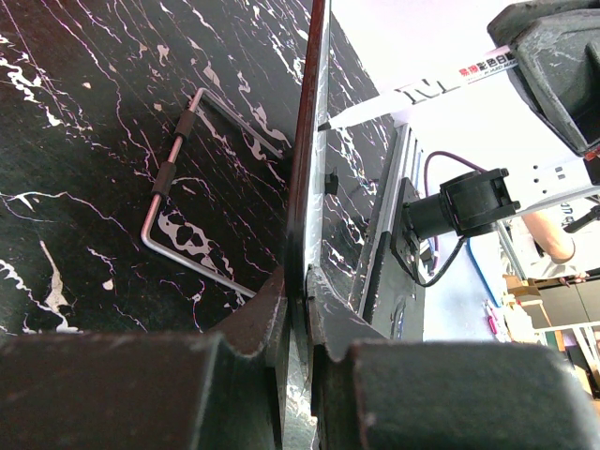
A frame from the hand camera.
the point at <443, 115> camera depth:
790 mm
the point at <494, 112> camera depth:
761 mm
the marker located at <422, 87> camera depth:
164 mm
the point at <460, 72> camera depth:
163 mm
the point at <210, 42> camera depth:
337 mm
